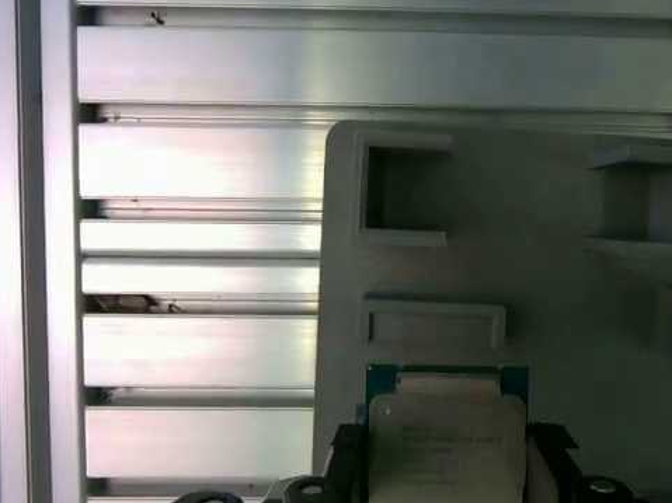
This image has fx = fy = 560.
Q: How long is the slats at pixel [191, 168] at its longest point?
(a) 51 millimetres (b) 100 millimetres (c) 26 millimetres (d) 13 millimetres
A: (b) 100 millimetres
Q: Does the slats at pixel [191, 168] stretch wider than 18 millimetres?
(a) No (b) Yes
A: (b) Yes
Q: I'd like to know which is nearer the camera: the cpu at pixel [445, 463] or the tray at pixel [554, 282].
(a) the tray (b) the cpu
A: (b) the cpu
